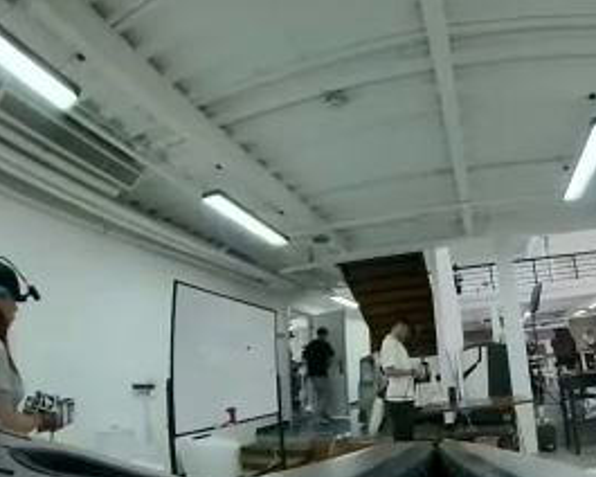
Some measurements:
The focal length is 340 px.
I want to know how far pixel (567, 223) is from the camera. Use feet. Round it. Estimated at 11 feet.
What's the depth of pixel (300, 79) in this frame (feet)? Round it. About 8 feet.
Farther one, pixel (392, 61) or pixel (504, 21)? Pixel (392, 61) is the farther one.
Pixel (489, 174) is less than 5.7 feet from camera, true? no
What's the range from the camera to pixel (178, 156) (feet)? Round it. Pixel (178, 156) sits about 11 feet away.
Could you tell me how far apart pixel (567, 223) and pixel (392, 61) really are (feet)? Round it. I'd say 10 feet.
Is pixel (219, 61) less than 5.4 feet out from the lens? no
